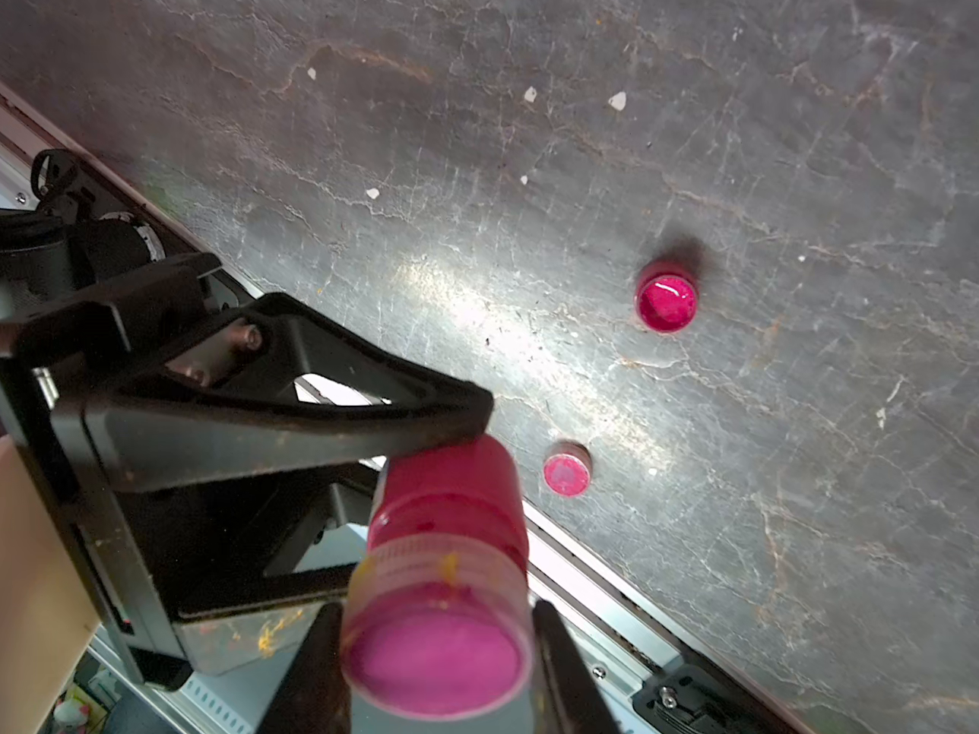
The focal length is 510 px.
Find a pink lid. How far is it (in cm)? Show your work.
Pixel: (435, 657)
Opposite edges: (343, 626), (530, 626)
Apparent size = 530 - 343 = 187 px
Real size ≈ 3.0 cm
Depth = focal length × real size / apparent size = 510 × 3.0 / 187 = 8.2 cm
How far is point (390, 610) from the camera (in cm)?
7.9
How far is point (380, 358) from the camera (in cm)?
13.5
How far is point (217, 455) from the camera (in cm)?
10.7
